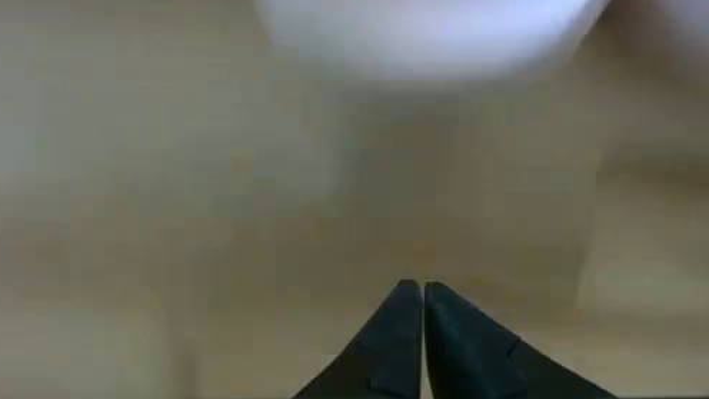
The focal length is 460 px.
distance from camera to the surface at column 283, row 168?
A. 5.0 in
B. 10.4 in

A

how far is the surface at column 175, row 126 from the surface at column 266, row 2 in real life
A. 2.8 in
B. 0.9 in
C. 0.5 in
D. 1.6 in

D

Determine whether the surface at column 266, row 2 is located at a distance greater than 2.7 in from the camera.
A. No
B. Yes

B

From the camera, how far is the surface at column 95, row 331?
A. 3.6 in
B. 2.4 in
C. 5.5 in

C

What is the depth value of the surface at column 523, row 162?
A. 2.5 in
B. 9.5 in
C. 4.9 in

C

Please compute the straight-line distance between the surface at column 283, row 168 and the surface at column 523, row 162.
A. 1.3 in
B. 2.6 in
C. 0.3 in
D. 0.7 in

B

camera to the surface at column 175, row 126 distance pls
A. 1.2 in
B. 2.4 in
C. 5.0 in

C

